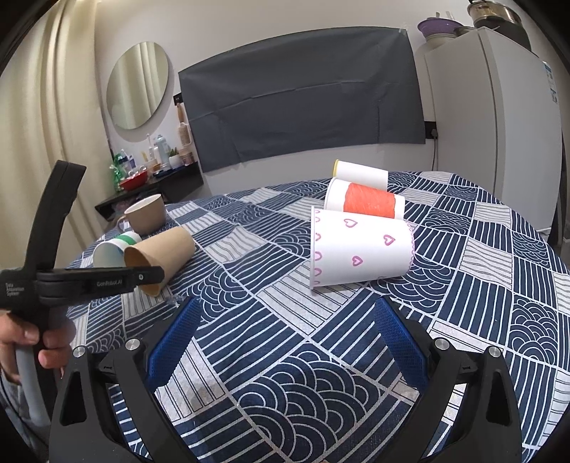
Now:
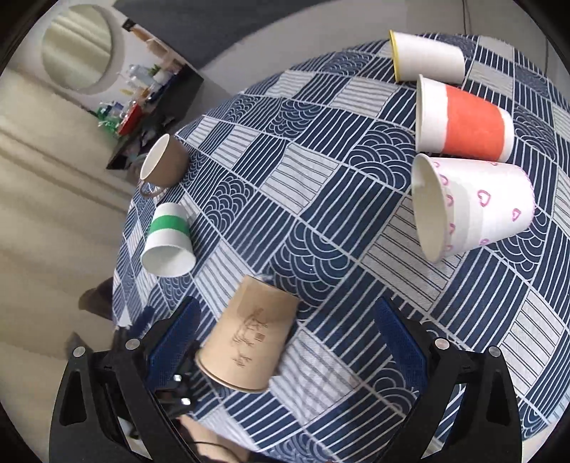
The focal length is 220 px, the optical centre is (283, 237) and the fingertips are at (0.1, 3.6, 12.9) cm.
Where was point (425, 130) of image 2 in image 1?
[326, 207]
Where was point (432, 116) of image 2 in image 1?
[334, 198]
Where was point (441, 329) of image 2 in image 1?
[324, 352]
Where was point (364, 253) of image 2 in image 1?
[261, 290]
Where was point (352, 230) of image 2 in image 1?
[258, 276]
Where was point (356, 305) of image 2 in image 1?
[242, 324]
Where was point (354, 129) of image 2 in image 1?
[288, 224]
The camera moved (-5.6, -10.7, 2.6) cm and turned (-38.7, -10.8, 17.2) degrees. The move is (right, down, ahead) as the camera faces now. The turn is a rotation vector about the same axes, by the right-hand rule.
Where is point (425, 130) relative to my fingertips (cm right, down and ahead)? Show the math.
Same point in image 1: (326, 207)
Lens distortion: too large to triangulate
Depth: about 12.6 cm
Right of the camera: about 10.7 cm
Down from the camera: about -8.2 cm
From the fingertips = (right, down, depth) - fingertips = (10.7, -8.2, 12.6) - (0.1, 3.6, 12.9) = (10.6, -11.8, -0.3) cm
Is that point where the fingertips would close? no
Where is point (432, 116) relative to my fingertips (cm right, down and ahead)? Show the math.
Same point in image 1: (334, 198)
Lens distortion: too large to triangulate
Depth: about 11.6 cm
Right of the camera: about 11.1 cm
Down from the camera: about -9.0 cm
From the fingertips = (right, down, depth) - fingertips = (11.1, -9.0, 11.6) - (0.1, 3.6, 12.9) = (11.0, -12.6, -1.3) cm
Is that point where the fingertips would close? no
